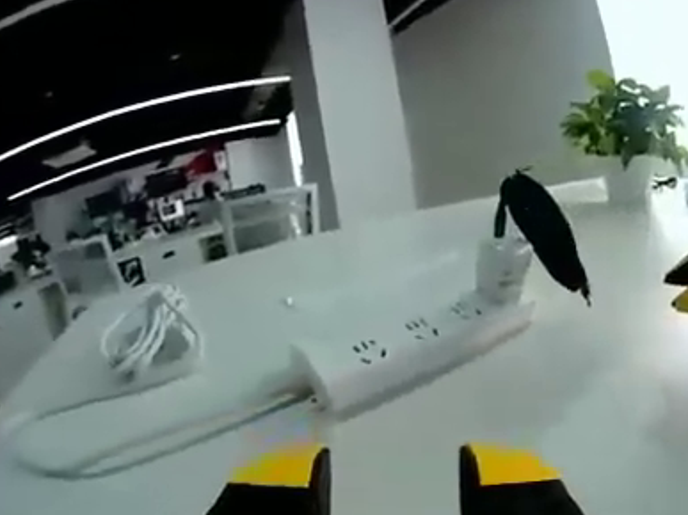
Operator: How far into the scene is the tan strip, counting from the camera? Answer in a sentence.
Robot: I'd need a view that shows the tan strip, and this one doesn't.
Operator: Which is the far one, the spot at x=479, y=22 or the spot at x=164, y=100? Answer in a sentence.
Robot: Comparing the spot at x=479, y=22 with the spot at x=164, y=100, the object at greater depth is the spot at x=164, y=100.
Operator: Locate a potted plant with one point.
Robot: x=626, y=126
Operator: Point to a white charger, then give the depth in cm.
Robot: x=505, y=267, 28 cm
